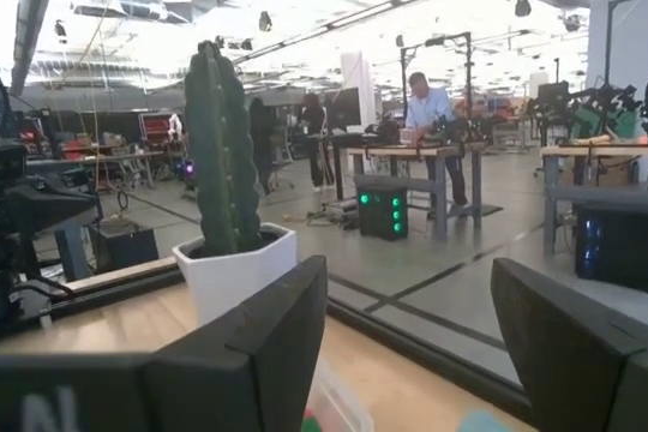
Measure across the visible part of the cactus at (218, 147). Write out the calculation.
Physical size ≈ 6.5 cm
Edges: (190, 151), (252, 144)
Apparent size = √((252 − 190)² + (151 − 144)²) = 62 px
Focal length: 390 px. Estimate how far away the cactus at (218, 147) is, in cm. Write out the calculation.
Depth = focal length × physical size ÷ apparent size = 390 × 6.5 ÷ 62 = 40.9 cm
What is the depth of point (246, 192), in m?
0.439
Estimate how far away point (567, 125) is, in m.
3.194
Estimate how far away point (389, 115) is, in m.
4.146
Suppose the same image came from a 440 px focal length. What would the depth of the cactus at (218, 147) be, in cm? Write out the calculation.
Depth = focal length × physical size ÷ apparent size = 440 × 6.5 ÷ 62 = 46.1 cm
